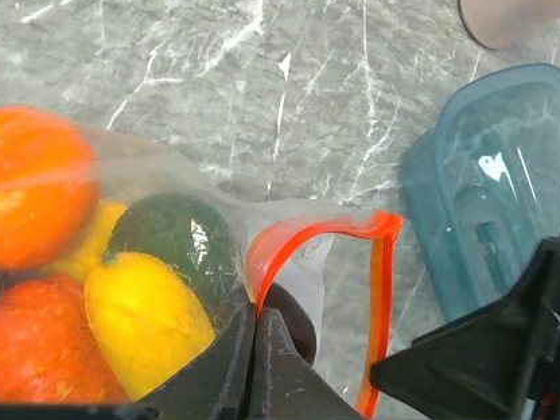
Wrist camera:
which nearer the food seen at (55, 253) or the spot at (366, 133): The food seen at (55, 253).
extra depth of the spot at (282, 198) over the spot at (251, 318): 29.3 centimeters.
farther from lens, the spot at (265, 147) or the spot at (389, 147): The spot at (389, 147).
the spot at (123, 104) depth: 37.3 centimeters.
